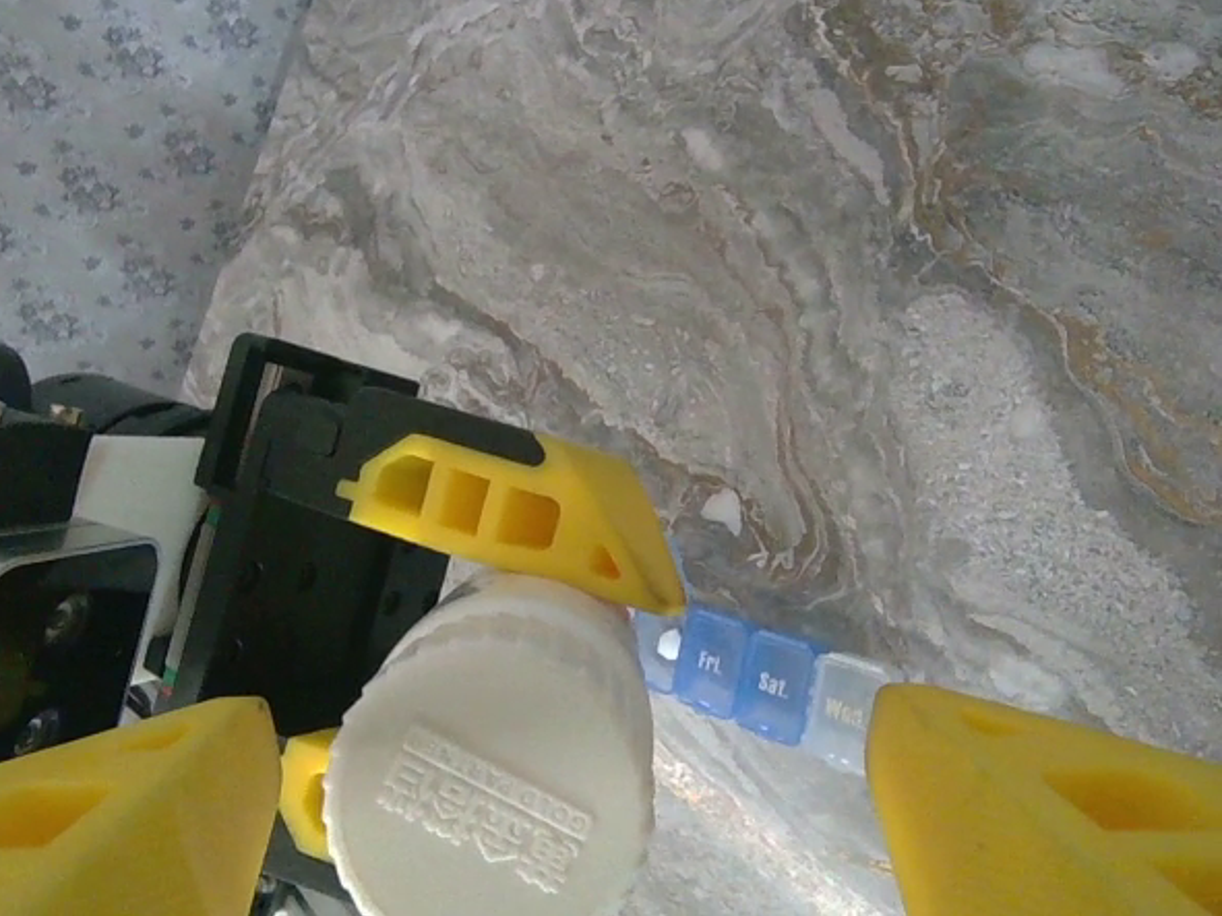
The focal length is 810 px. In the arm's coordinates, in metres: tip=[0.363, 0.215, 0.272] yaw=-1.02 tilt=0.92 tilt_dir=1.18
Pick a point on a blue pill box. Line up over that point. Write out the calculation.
Blue pill box: pixel (768, 675)
Going straight down, the gripper lands at: (589, 725)
Offset right in the image: about -0.082 m (as if seen from straight overhead; perspective puts the point's pixel right of the landing spot)
Offset up in the image: about -0.005 m (as if seen from straight overhead; perspective puts the point's pixel above the landing spot)
Image right, in the arm's axes = (cos(yaw), sin(yaw)) = (cos(-1.02), sin(-1.02)) = (0.523, -0.852)
Image up, in the arm's axes = (-sin(yaw), cos(yaw)) = (0.852, 0.523)
Move = offset right * image right + offset up * image up = -0.082 * (0.523, -0.852) + (-0.005) * (0.852, 0.523) = (-0.047, 0.067) m
New position = tip + move = (0.363, 0.215) + (-0.047, 0.067) = (0.316, 0.282) m
Distance to move = sqrt((-0.047)^2 + 0.067^2) = 0.082 m
Lined up already (within 0.02 m)? 0.082 >= 0.02, so no
